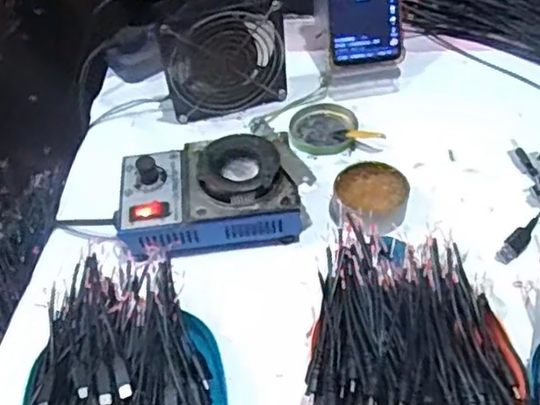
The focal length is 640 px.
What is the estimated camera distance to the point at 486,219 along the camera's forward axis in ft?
1.781

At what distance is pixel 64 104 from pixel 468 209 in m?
0.508

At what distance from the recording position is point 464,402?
15.55 inches

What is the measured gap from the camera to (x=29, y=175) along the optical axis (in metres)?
0.868

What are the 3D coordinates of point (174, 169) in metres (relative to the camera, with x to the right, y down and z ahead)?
(-0.084, -0.029, 0.557)

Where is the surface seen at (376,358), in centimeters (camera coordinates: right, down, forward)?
(6.8, 9.9, 40.7)

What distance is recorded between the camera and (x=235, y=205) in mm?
525

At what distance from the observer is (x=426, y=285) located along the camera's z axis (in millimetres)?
456

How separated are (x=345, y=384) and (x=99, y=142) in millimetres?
372

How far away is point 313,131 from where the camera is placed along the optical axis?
63.3cm

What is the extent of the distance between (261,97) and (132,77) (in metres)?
0.157

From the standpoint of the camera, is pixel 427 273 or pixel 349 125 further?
pixel 349 125

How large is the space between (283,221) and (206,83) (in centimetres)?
18.3

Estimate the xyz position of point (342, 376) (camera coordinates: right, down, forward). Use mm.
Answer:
(46, 111, 409)

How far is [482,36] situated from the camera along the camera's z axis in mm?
709

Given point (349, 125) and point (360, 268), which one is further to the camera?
point (349, 125)

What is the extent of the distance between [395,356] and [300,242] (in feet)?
0.525

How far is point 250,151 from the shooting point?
1.779 ft

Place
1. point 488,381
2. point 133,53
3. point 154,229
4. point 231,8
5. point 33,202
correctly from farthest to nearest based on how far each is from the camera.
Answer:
point 33,202 > point 133,53 > point 231,8 > point 154,229 > point 488,381

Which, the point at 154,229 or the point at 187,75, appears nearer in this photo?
the point at 154,229

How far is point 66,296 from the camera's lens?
0.470 meters

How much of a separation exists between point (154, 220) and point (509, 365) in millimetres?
284

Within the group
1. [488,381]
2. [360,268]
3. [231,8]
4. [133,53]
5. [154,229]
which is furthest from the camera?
[133,53]
